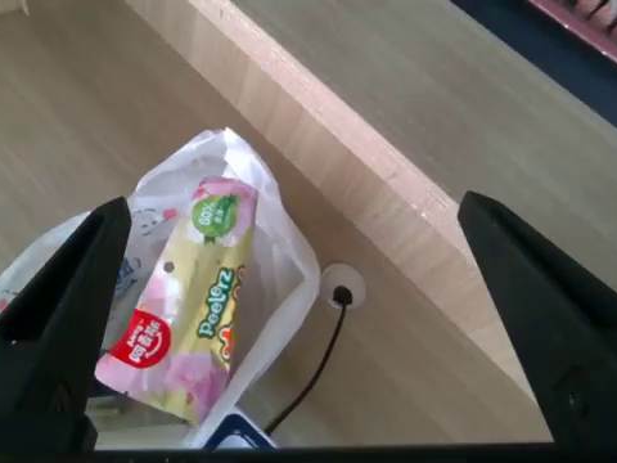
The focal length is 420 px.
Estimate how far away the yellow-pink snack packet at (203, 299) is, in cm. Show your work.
Real size ≈ 16.4 cm
Edges: (146, 404), (257, 202)
Size in pixels = √((257 - 146)² + (404 - 202)²) = 230 px
Depth = focal length · real size / size in pixels = 420 · 16.4 / 230 = 29.9 cm
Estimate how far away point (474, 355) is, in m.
0.484
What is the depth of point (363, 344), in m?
0.462
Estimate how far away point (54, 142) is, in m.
0.497
